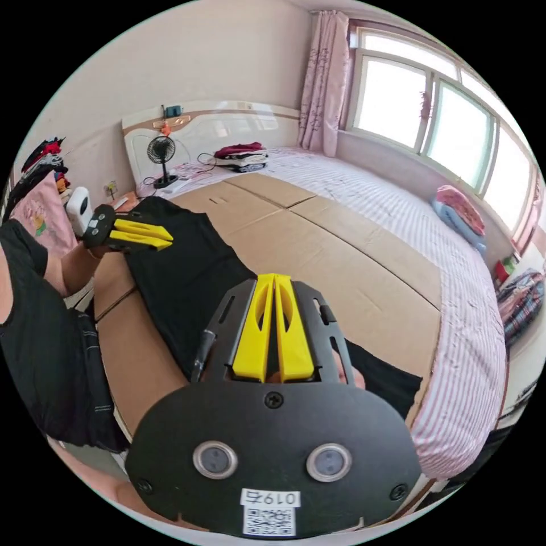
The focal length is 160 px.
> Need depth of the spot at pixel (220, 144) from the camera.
1.361 m
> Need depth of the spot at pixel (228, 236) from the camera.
0.548 m
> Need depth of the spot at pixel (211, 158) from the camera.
1.206 m
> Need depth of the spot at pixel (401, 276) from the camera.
0.479 m
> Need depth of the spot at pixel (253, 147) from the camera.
1.081 m
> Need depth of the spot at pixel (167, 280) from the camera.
0.394 m
